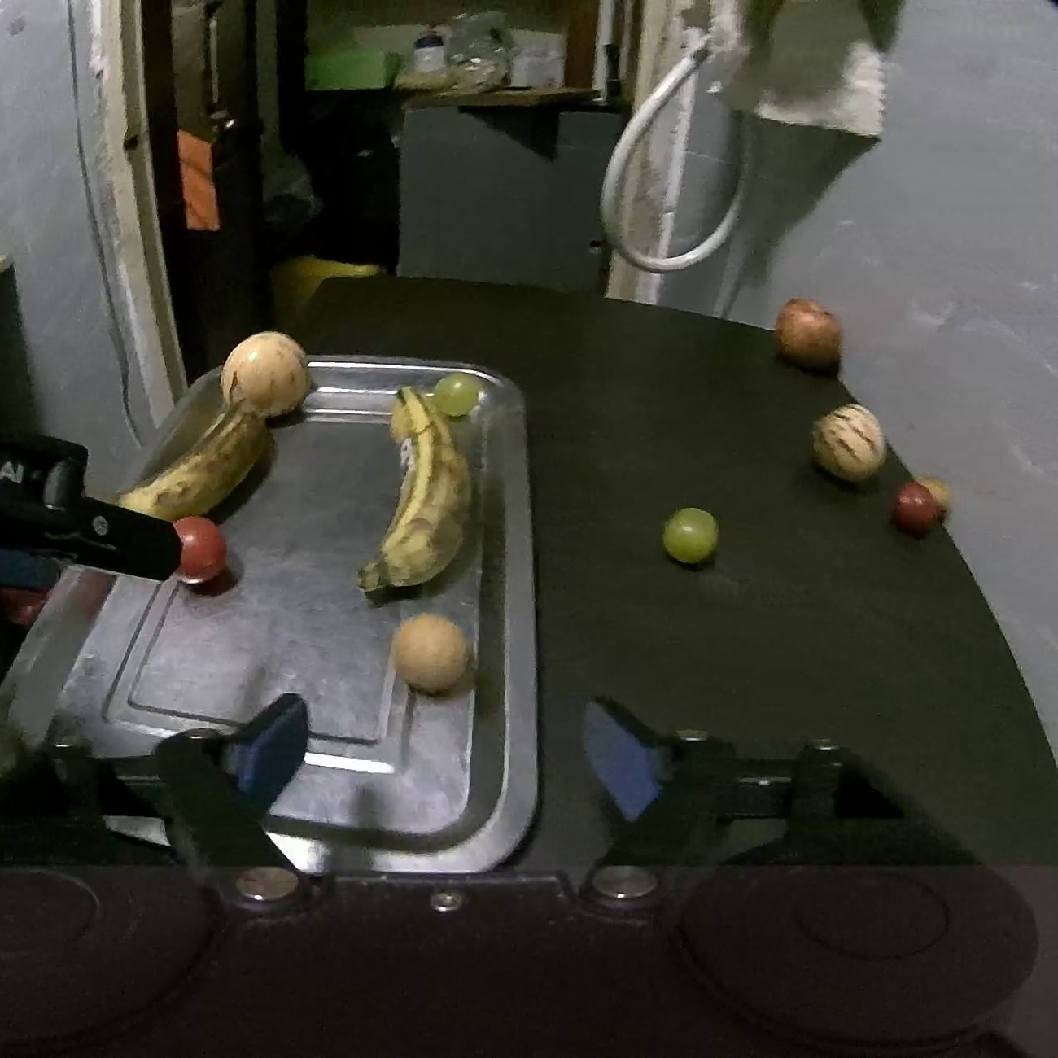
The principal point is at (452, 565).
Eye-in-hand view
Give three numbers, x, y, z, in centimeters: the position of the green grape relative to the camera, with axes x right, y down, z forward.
(11.4, -1.3, 26.9)
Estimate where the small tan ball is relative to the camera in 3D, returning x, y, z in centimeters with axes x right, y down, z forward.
(-0.6, 3.2, 21.2)
